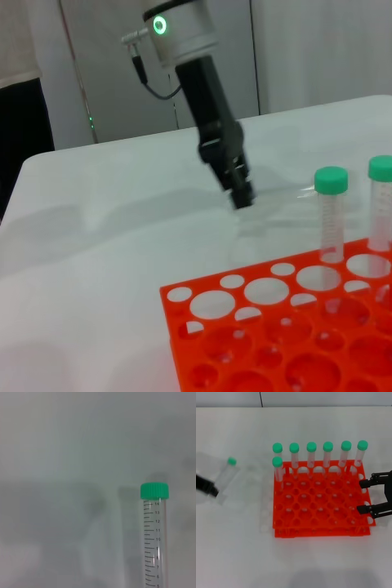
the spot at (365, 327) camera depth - 296 millimeters
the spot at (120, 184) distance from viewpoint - 648 millimeters
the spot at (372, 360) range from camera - 289 millimeters
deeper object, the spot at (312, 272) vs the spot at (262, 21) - the spot at (262, 21)
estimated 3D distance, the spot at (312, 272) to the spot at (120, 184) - 349 millimeters
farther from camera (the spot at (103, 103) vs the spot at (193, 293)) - the spot at (103, 103)
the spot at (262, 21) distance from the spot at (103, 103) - 661 millimeters
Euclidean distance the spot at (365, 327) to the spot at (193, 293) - 114 millimeters
